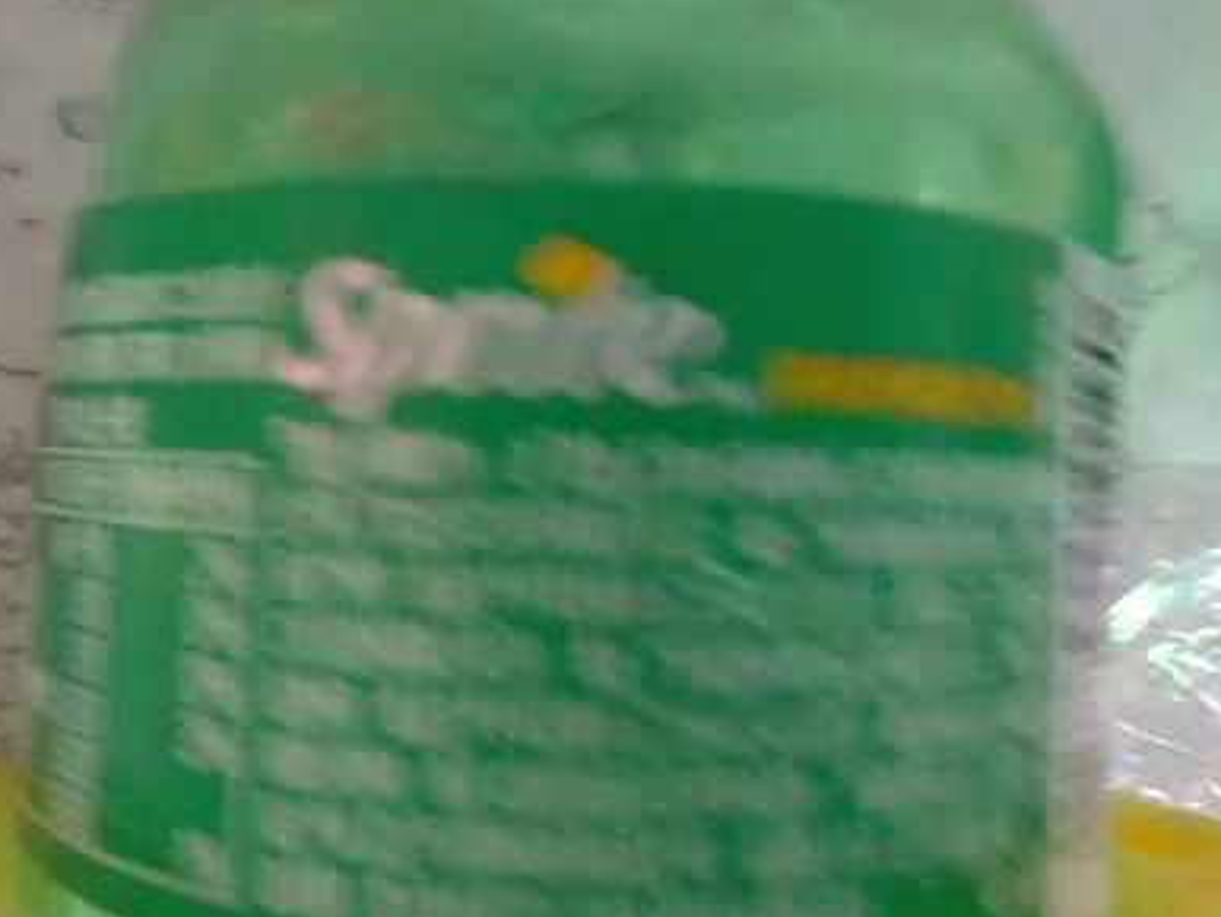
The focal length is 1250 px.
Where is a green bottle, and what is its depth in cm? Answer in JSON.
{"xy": [585, 385], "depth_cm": 6.0}
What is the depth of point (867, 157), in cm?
6.4
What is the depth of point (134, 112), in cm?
8.5
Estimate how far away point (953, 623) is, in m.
0.06
